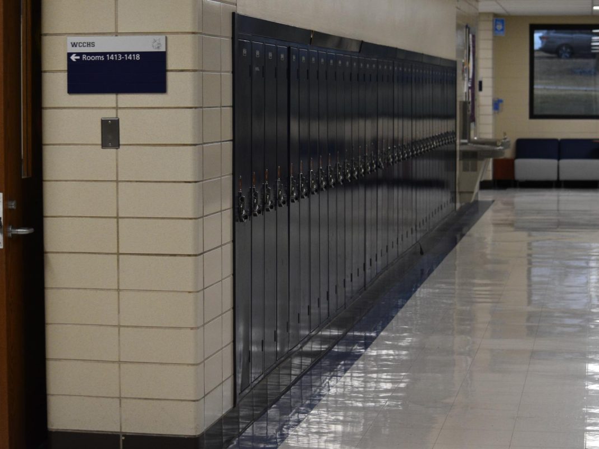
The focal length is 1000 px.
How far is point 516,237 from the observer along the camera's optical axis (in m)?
11.3

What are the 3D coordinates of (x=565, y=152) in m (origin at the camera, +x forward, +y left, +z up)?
(18.34, -4.87, 1.31)

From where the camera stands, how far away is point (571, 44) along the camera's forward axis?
18717mm

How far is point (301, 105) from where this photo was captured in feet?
18.1

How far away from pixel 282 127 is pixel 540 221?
839cm

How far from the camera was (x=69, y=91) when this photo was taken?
13.1 feet

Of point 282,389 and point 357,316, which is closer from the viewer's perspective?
point 282,389

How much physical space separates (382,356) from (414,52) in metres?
4.31

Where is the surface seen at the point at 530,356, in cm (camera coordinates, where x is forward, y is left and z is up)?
(584, -135, -77)

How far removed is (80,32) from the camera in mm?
3970

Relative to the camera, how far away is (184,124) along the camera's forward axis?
3.89 meters

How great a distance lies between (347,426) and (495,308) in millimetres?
3049

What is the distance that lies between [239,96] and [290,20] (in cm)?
106

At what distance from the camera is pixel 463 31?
13682 millimetres

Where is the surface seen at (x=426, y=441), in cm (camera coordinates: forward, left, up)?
(428, -54, -93)

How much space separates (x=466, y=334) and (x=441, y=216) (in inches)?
226

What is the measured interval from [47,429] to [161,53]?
1608 mm

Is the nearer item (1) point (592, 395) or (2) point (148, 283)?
(2) point (148, 283)

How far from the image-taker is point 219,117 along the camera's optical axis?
13.7ft

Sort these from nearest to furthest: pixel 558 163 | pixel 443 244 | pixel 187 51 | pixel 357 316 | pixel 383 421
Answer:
pixel 187 51 < pixel 383 421 < pixel 357 316 < pixel 443 244 < pixel 558 163

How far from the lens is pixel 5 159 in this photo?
3.91 metres

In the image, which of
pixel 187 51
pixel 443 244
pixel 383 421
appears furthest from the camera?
pixel 443 244
